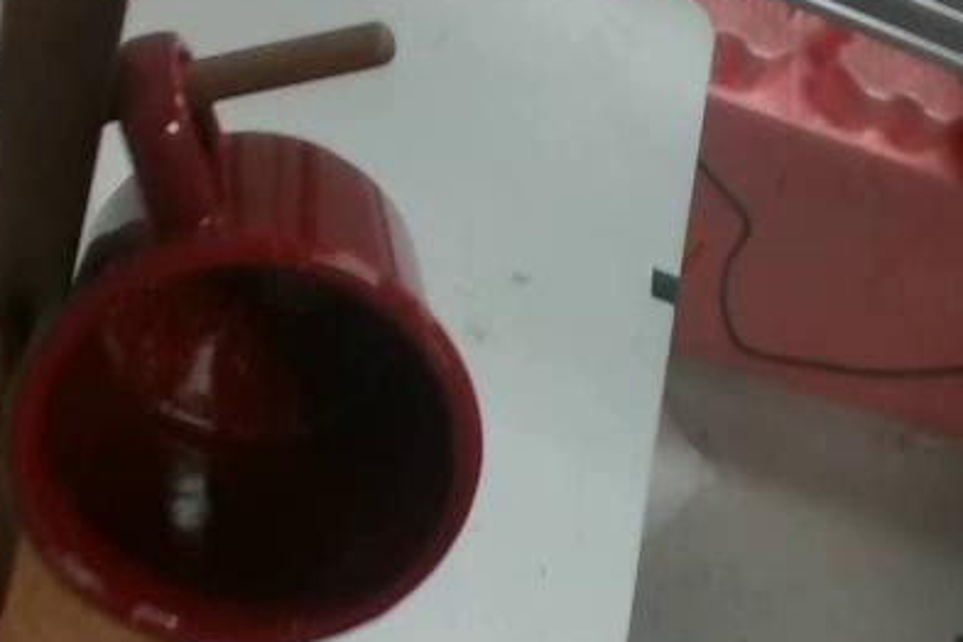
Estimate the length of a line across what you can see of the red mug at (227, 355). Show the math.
Real span ≈ 8.9 cm
Opposite edges: (66, 304), (482, 436)
Apparent span = √((482 − 66)² + (436 − 304)²) = 436 px
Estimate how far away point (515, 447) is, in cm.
62.9
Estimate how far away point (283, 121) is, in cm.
68.8
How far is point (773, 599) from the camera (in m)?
1.305
